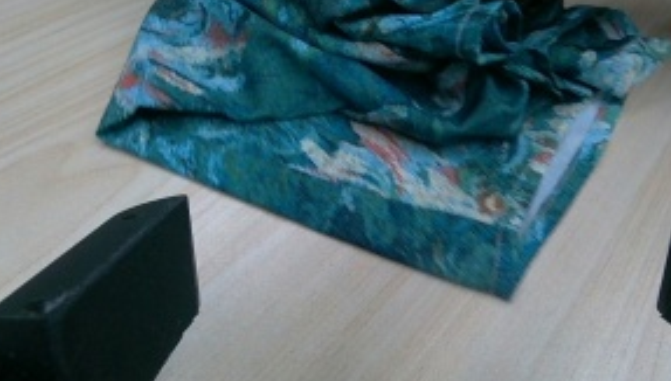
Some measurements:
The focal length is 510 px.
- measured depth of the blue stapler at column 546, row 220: Can't see any blue stapler.
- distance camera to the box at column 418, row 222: Not in frame.
